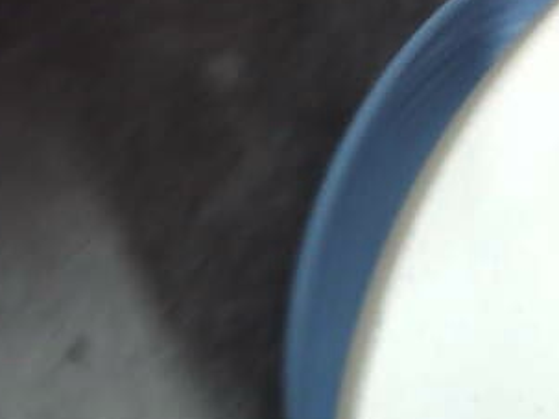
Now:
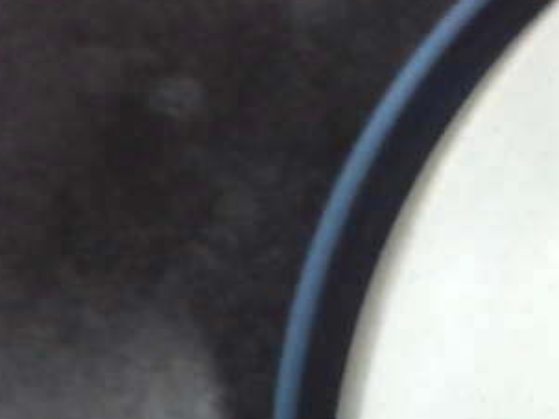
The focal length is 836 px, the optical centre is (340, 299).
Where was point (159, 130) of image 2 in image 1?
[204, 93]
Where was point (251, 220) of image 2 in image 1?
[267, 173]
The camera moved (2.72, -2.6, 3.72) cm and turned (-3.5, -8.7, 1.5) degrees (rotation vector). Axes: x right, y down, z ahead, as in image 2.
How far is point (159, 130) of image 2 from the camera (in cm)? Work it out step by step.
Same point in image 1: (204, 93)
Lens distortion: small
Without the rotation = (204, 93) rotated by (3.5, 8.7, -1.5) degrees = (325, 43)
Shift in x = 325 - 159 = 166 px
Pixels from centre = 325 - 340 = -15 px
Depth = (focal length · move right - pixels from centre · move ahead) / shift = (836 · 2.72 - (-15) · 3.72) / 166 = (2273.92 - (-55.8)) / 166 = 2329.72 / 166 = 14.0 cm
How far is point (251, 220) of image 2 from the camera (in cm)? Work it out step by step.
Same point in image 1: (267, 173)
Lens distortion: small
Without the rotation = (267, 173) rotated by (3.5, 8.7, -1.5) degrees = (390, 121)
Shift in x = 390 - 251 = 139 px
Pixels from centre = 390 - 340 = 50 px
Depth = (focal length · move right - pixels from centre · move ahead) / shift = (836 · 2.72 - 50 · 3.72) / 139 = (2273.92 - 186) / 139 = 2087.92 / 139 = 15.0 cm
